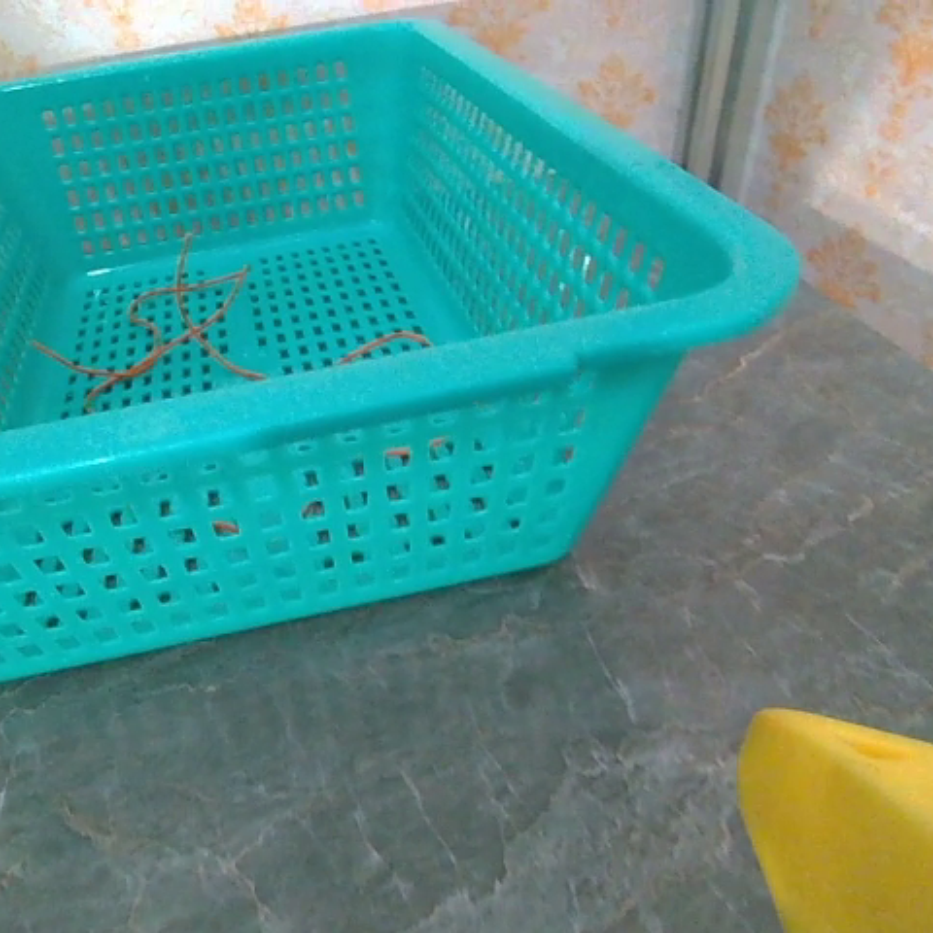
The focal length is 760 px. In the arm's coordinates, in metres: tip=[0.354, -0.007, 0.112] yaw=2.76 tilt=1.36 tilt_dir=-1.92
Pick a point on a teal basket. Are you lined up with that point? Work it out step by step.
Teal basket: at (311, 399)
Where the gripper would land if lowered straight down: below the picture
Offset right in the picture ≈ -0.008 m
Offset up in the picture ≈ 0.067 m
Picture right, in the arm's axes = (cos(yaw), sin(yaw)) = (cos(2.76), sin(2.76)) = (-0.928, 0.372)
Picture up, in the arm's axes = (-sin(yaw), cos(yaw)) = (-0.372, -0.928)
Move = offset right × picture right + offset up × picture up = -0.008 × (-0.928, 0.372) + 0.067 × (-0.372, -0.928) = (-0.018, -0.065) m
New position = tip + move = (0.354, -0.007) + (-0.018, -0.065) = (0.336, -0.072) m
Length of the move = √((-0.018)² + (-0.065)²) = 0.067 m
Lined up (within 0.02 m)? 0.067 ≥ 0.02, so no
